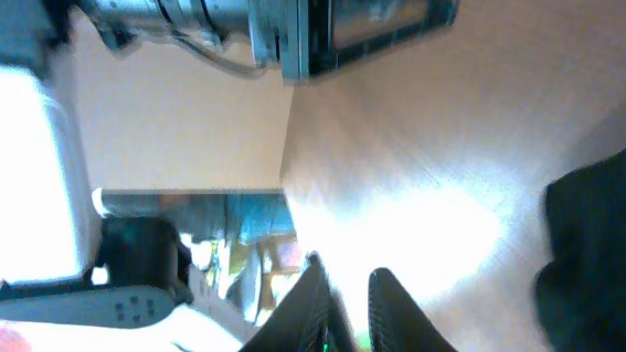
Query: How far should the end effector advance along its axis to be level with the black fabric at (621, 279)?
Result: Projected onto the approach axis, the distance from the fingertips to the black fabric at (621, 279) comes to 7.8 centimetres.
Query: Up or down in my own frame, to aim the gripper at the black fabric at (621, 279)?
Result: In the gripper's frame, the vertical direction toward the black fabric at (621, 279) is down.
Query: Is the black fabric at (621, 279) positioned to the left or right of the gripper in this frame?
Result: The black fabric at (621, 279) lies to the gripper's right.
